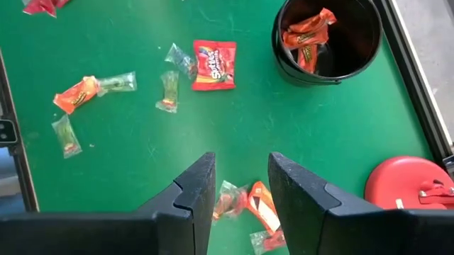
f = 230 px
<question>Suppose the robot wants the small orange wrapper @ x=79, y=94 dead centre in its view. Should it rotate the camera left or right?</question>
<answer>left</answer>
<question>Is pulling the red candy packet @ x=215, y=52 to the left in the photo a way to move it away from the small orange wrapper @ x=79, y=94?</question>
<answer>no</answer>
